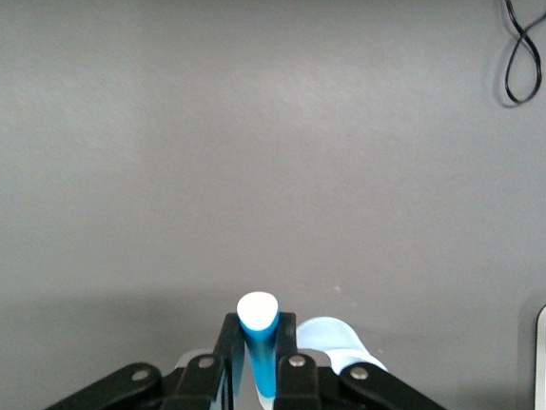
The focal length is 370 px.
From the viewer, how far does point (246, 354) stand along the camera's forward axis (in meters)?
0.349

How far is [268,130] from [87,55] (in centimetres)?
19.8

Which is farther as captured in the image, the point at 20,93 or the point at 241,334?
the point at 20,93

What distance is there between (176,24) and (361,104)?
0.207 meters

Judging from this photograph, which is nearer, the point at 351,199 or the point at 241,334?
the point at 241,334

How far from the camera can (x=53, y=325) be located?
384 mm

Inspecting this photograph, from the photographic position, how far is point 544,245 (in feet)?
1.327

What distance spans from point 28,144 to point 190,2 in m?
0.219

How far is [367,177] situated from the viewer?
392mm

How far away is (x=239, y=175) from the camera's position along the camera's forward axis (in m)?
0.386

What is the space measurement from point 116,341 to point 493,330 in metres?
0.415

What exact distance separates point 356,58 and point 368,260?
0.702 ft

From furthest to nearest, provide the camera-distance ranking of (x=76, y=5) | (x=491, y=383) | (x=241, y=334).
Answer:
1. (x=491, y=383)
2. (x=76, y=5)
3. (x=241, y=334)

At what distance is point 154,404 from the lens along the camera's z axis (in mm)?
107

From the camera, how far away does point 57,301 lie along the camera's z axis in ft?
1.256

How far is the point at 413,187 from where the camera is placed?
0.395 metres

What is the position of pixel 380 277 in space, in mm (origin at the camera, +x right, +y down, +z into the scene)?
(118, 79, 398)

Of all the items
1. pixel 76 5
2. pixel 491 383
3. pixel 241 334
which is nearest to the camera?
pixel 241 334

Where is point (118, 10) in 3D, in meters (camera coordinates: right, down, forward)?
(-0.156, -0.196, 0.372)

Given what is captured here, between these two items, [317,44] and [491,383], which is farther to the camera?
[491,383]

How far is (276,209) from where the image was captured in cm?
38.9

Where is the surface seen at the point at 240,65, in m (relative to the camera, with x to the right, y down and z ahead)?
(-0.033, -0.144, 0.380)
